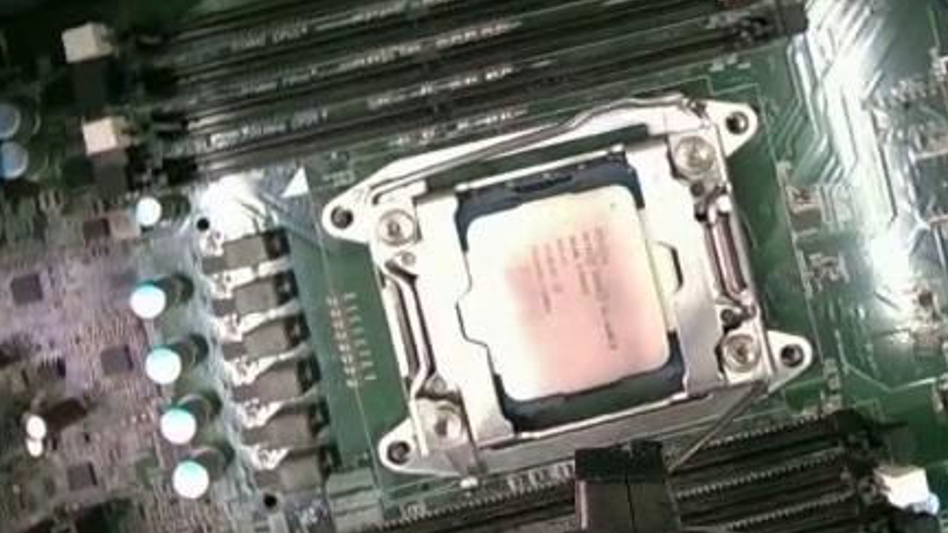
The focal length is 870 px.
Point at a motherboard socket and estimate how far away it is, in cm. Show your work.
Location: (424, 268)
Edge pixels: (390, 328), (745, 243)
Span in the image = √((745 − 390)² + (328 − 243)²) = 365 px
Real span ≈ 8.3 cm
Depth = focal length × real span ÷ span in the image = 870 × 8.3 ÷ 365 = 19.8 cm
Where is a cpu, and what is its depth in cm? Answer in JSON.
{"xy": [571, 299], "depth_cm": 19.5}
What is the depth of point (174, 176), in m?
0.197
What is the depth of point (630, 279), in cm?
19.5
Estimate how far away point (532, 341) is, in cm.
19.5
